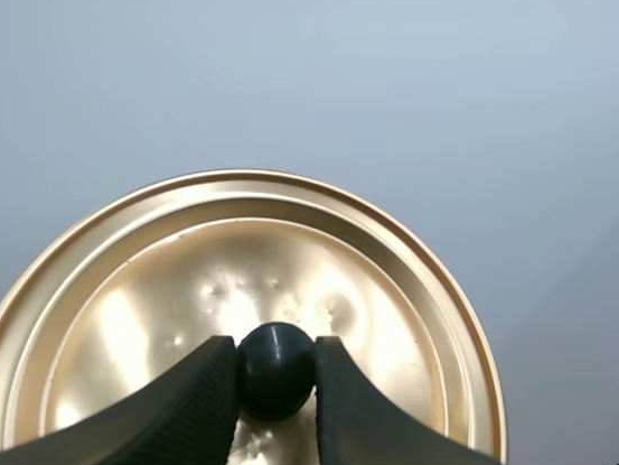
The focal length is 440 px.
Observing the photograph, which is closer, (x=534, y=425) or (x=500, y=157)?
(x=500, y=157)

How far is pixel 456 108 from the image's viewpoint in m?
0.456

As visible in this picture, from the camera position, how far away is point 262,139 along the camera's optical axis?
41.8 centimetres

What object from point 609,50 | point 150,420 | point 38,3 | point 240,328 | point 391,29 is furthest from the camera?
point 609,50

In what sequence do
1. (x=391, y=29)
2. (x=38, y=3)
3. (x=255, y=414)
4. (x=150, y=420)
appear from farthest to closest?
(x=391, y=29) > (x=38, y=3) > (x=255, y=414) > (x=150, y=420)

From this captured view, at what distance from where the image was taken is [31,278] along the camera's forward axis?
14.1cm

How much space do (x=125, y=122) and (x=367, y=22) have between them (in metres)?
0.254

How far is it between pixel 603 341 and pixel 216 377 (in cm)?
58.3

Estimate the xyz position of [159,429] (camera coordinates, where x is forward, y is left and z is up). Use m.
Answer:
(0.074, 0.026, -0.034)

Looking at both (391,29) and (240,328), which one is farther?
(391,29)

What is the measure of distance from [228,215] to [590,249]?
1.639ft

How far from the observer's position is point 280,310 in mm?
157

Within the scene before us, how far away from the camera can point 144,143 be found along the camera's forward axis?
39.5 cm

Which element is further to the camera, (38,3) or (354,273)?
(38,3)

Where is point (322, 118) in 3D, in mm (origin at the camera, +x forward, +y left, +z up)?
(429, -13, 111)

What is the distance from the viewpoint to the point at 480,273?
477 millimetres

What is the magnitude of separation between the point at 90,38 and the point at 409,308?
36.7 cm

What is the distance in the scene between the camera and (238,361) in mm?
126

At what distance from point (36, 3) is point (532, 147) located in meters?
0.496

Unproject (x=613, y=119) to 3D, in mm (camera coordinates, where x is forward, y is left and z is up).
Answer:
(496, -355, 132)

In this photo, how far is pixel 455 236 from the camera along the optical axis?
0.466 m

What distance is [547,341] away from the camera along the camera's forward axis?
50.4cm

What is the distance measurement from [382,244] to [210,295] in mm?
65
